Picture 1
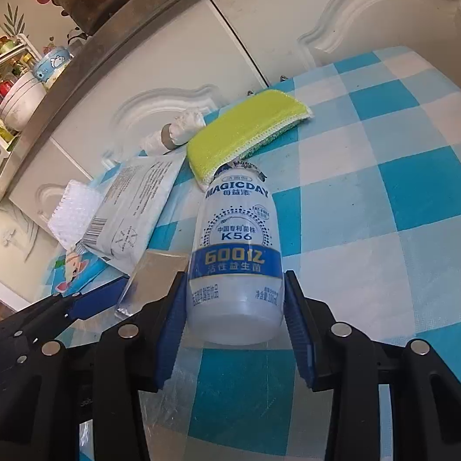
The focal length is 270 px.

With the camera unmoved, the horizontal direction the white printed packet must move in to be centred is right.
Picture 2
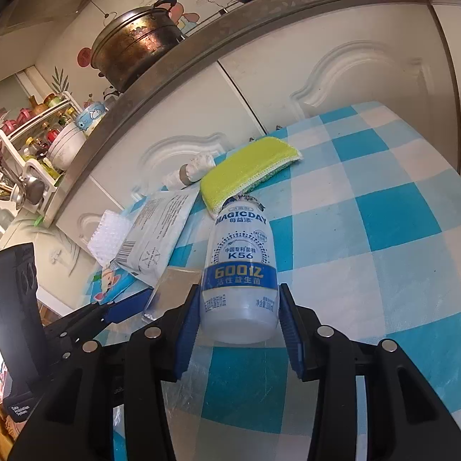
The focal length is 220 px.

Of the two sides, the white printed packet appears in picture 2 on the left.
